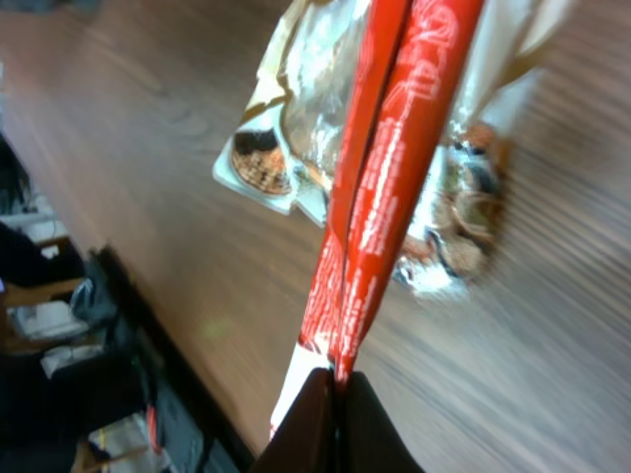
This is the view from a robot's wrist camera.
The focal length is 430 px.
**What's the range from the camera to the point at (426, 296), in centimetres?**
It's 20.5 centimetres away.

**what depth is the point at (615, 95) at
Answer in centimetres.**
I'd estimate 13.9 centimetres.

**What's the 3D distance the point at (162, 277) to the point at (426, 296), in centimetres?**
Around 26.8 centimetres, point to point.

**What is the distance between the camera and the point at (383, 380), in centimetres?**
I'd estimate 23.1 centimetres.

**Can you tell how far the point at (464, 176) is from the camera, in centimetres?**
The depth is 17.8 centimetres.

